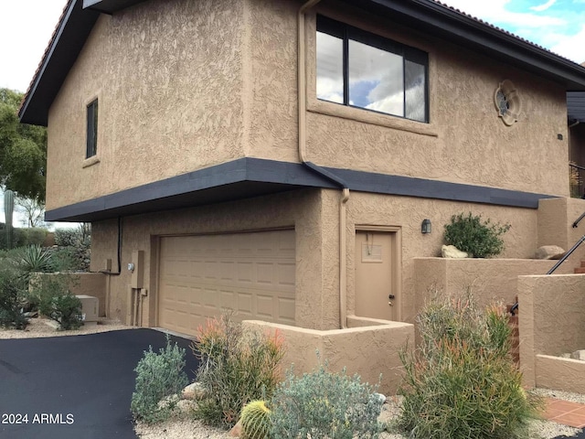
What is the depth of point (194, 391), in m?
6.793
